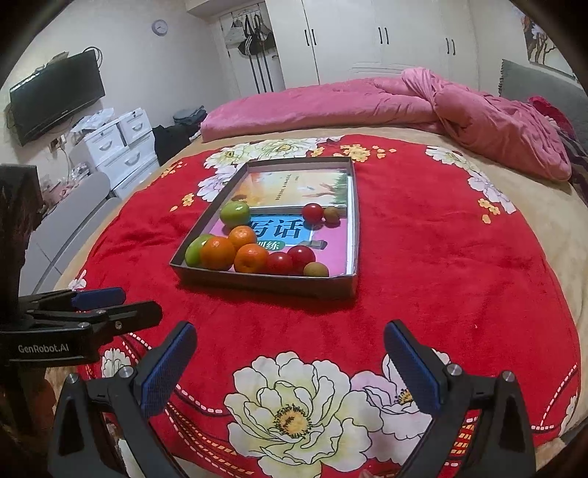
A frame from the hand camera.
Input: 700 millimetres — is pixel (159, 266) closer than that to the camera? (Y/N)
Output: Y.
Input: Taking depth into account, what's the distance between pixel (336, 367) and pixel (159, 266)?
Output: 287 millimetres.
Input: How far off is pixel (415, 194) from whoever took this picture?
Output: 320 millimetres.
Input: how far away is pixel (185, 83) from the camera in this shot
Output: 1856 millimetres.
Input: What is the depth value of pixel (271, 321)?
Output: 223 millimetres.
